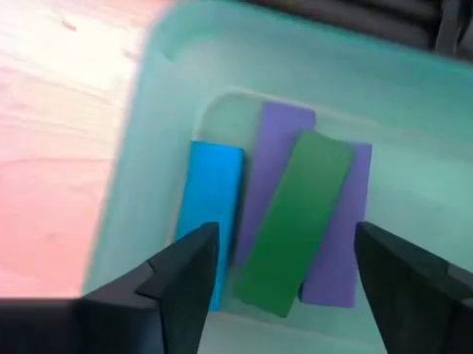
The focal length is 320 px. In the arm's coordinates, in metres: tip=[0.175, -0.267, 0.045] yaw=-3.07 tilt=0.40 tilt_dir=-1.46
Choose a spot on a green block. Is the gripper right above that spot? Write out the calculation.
Green block: at (293, 229)
Going straight down, the gripper lands at: (283, 225)
Gap right in the picture ≈ 0.004 m
Gap up in the picture ≈ -0.001 m
Picture right, in the arm's axes = (cos(yaw), sin(yaw)) = (cos(-3.07), sin(-3.07)) = (-0.997, -0.072)
Picture up, in the arm's axes = (-sin(yaw), cos(yaw)) = (0.072, -0.997)
Move = gap right * picture right + gap up * picture up = 0.004 * (-0.997, -0.072) + (-0.001) * (0.072, -0.997) = (-0.004, 0.001) m
Target = tip + move = (0.175, -0.267) + (-0.004, 0.001) = (0.171, -0.266) m
Length of the move = sqrt((-0.004)^2 + 0.001^2) = 0.004 m
Lined up (within 0.02 m)? 0.004 < 0.02, so yes
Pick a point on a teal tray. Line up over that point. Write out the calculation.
Teal tray: at (464, 126)
Going straight down, the gripper lands at: (283, 225)
Gap right in the picture ≈ 0.091 m
Gap up in the picture ≈ 0.047 m
Picture right, in the arm's axes = (cos(yaw), sin(yaw)) = (cos(-3.07), sin(-3.07)) = (-0.997, -0.072)
Picture up, in the arm's axes = (-sin(yaw), cos(yaw)) = (0.072, -0.997)
Move = gap right * picture right + gap up * picture up = 0.091 * (-0.997, -0.072) + 0.047 * (0.072, -0.997) = (-0.087, -0.053) m
Target = tip + move = (0.175, -0.267) + (-0.087, -0.053) = (0.088, -0.320) m
Length of the move = sqrt((-0.087)^2 + (-0.053)^2) = 0.102 m
Lined up to begin with (within 0.02 m)? 0.102 >= 0.02, so no
